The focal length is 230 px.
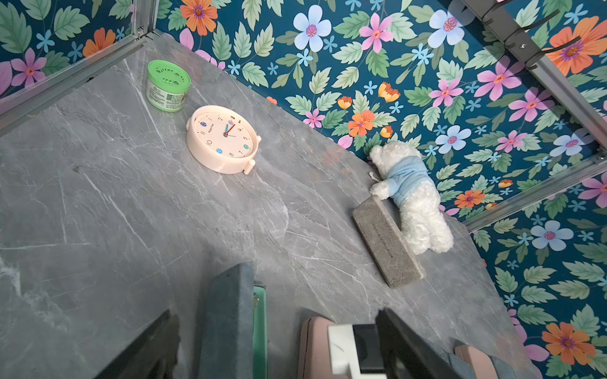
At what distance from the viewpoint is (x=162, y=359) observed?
0.224ft

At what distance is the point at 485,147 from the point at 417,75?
0.31 m

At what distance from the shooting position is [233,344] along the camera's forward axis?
0.652 feet

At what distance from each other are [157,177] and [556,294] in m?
1.01

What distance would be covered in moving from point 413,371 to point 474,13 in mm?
654

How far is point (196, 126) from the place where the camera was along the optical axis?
0.38m

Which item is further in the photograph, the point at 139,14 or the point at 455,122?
the point at 455,122

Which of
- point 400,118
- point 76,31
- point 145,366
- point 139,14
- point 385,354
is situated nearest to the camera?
point 145,366

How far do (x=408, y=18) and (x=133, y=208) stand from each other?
0.63 meters

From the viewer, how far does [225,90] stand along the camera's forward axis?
1.740 feet

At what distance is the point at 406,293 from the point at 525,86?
0.54 m

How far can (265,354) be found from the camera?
262mm

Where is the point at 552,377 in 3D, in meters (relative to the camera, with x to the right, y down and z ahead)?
(0.628, 0.446, 0.659)

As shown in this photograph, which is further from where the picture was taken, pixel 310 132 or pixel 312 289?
pixel 310 132

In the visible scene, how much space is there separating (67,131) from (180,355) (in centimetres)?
37.2

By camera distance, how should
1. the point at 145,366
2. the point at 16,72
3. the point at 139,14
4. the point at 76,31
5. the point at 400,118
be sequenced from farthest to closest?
the point at 400,118, the point at 139,14, the point at 76,31, the point at 16,72, the point at 145,366

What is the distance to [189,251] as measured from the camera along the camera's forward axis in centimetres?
29.5

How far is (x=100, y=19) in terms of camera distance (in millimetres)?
413

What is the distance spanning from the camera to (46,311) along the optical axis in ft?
0.64

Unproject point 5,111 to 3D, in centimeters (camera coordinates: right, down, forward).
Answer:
(-38.5, -9.4, 26.7)

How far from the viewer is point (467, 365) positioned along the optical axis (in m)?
0.43

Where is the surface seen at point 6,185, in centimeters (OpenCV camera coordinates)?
(-31.9, -0.4, 22.3)

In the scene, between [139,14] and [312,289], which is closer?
[312,289]
